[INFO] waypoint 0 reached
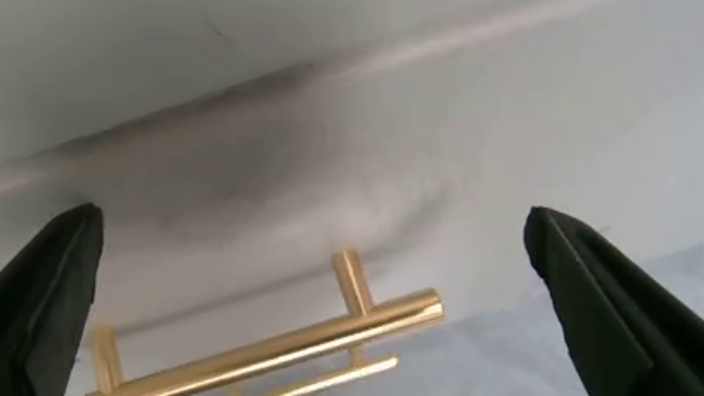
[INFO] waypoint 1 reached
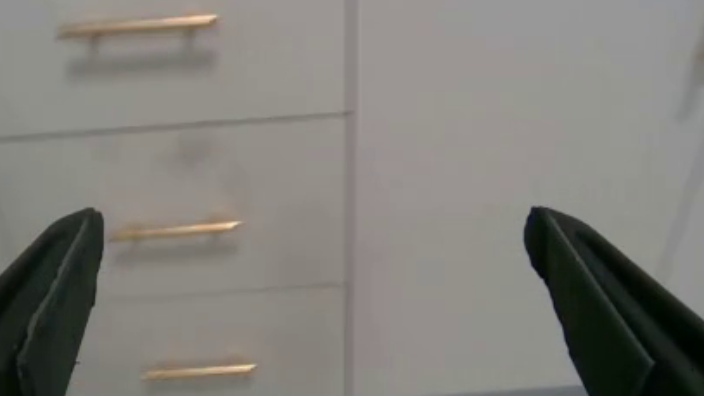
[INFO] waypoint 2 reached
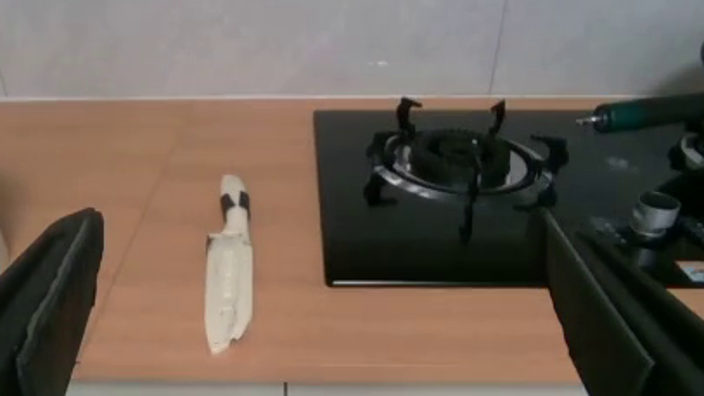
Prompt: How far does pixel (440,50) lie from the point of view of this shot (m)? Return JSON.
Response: {"value_m": 0.946}

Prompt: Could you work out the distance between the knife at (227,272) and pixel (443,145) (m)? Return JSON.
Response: {"value_m": 0.347}

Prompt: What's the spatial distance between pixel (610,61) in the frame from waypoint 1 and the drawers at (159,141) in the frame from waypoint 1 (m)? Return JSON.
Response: {"value_m": 0.507}

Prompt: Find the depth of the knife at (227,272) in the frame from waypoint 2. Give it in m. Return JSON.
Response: {"value_m": 0.499}

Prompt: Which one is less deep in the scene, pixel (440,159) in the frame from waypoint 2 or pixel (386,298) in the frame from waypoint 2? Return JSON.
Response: {"value": "pixel (386,298) in the frame from waypoint 2"}

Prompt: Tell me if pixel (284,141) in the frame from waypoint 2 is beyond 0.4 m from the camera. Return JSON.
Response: {"value": true}

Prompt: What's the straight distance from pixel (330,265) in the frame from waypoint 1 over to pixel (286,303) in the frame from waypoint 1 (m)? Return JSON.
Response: {"value_m": 0.086}

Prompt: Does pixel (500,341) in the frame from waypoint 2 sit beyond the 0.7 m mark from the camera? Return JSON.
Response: {"value": false}

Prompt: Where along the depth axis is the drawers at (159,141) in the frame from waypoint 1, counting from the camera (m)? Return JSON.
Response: {"value_m": 0.610}

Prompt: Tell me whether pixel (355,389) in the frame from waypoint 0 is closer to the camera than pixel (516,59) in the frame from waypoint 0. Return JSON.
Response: {"value": false}

